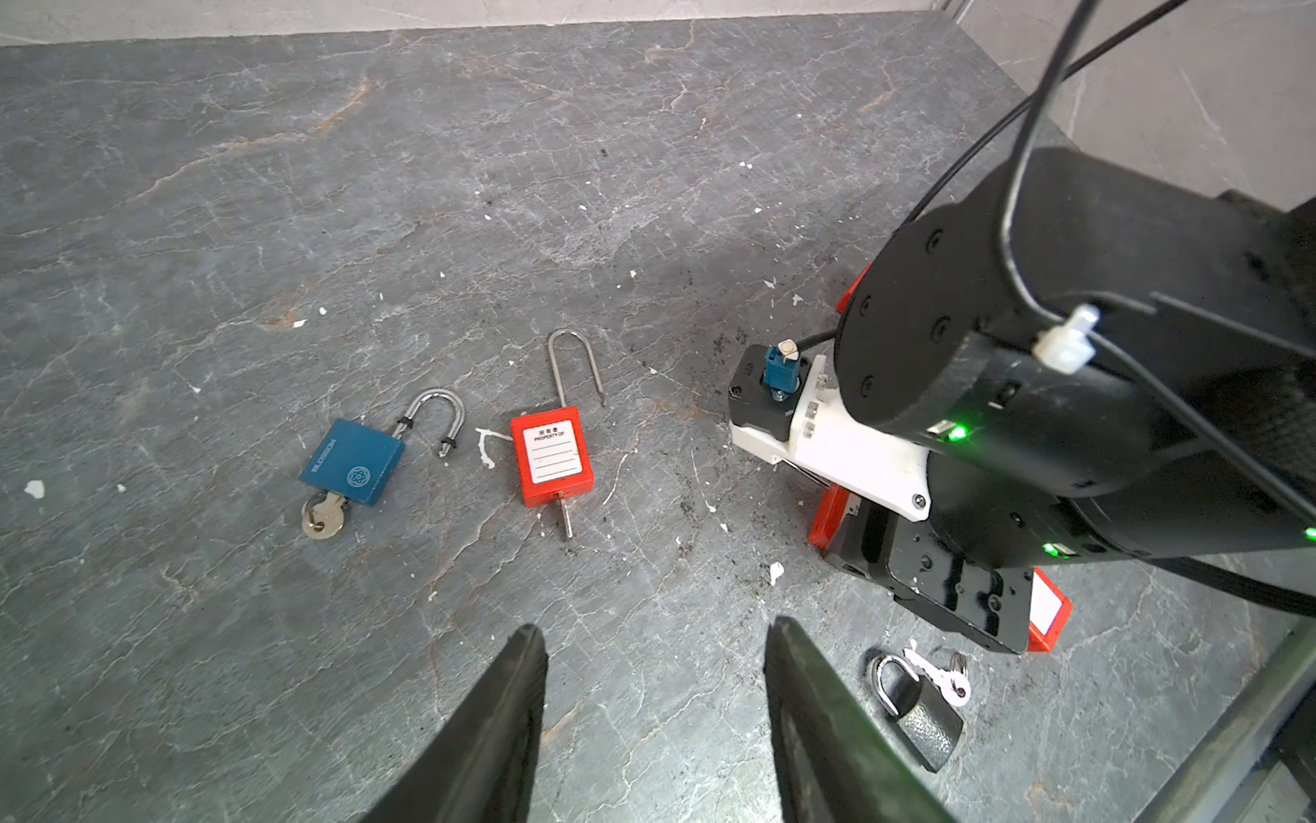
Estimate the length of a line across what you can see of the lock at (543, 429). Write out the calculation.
True size: about 4.1 cm
Endpoints: (510, 425), (582, 435)
Size in pixels = sqrt((582 - 510)^2 + (435 - 425)^2) = 73 px
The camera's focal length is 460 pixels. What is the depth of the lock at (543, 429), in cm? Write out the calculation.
Distance from the camera = focal length * true size / size in pixels = 460 * 4.1 / 73 = 25.8 cm
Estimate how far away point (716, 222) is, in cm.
38.9
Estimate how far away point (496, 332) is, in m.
0.305
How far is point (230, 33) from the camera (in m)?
0.367
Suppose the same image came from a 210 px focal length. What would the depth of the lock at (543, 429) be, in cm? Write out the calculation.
Distance from the camera = focal length * true size / size in pixels = 210 * 4.1 / 73 = 11.8 cm
